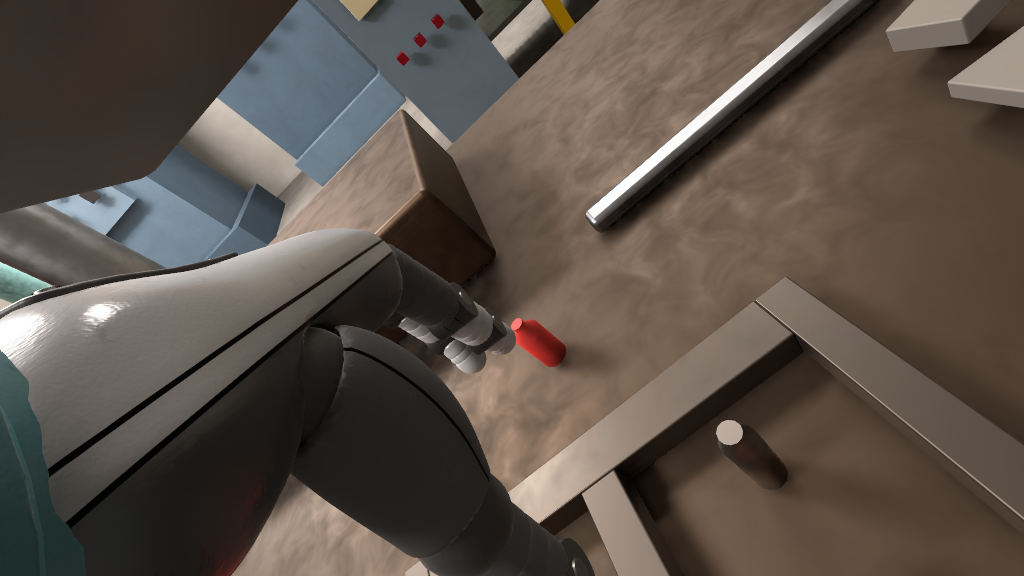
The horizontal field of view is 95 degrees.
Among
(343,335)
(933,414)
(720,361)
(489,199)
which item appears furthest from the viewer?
(489,199)

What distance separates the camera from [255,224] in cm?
582.9

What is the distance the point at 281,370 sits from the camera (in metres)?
0.07

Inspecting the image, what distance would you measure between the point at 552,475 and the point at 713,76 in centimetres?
61.8

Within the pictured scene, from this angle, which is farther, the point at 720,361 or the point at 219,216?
the point at 219,216

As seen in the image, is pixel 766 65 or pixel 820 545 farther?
pixel 766 65

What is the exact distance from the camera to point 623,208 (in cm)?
64.9

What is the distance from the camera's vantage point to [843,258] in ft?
1.43

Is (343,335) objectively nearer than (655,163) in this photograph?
Yes

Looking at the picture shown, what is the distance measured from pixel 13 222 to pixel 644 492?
1.75 m

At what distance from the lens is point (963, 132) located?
43.0cm

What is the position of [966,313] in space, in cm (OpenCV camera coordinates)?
(34.4, 1.9, 35.6)

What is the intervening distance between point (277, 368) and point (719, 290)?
1.649 feet

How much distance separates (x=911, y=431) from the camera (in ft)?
1.04

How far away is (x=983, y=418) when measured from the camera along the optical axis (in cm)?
29.3

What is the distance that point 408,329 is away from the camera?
194 mm

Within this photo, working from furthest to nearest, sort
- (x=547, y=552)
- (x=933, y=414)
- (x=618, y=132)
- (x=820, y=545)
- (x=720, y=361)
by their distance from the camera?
(x=618, y=132) → (x=720, y=361) → (x=820, y=545) → (x=933, y=414) → (x=547, y=552)

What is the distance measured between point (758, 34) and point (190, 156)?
710.2 centimetres

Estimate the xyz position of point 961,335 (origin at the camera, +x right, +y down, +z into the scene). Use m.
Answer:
(0.335, 0.035, 0.351)

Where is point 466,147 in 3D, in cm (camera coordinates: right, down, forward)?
(-11.4, -35.3, 118.2)

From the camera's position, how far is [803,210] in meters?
0.49

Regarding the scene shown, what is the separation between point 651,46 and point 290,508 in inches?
40.99

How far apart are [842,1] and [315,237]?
2.405 ft
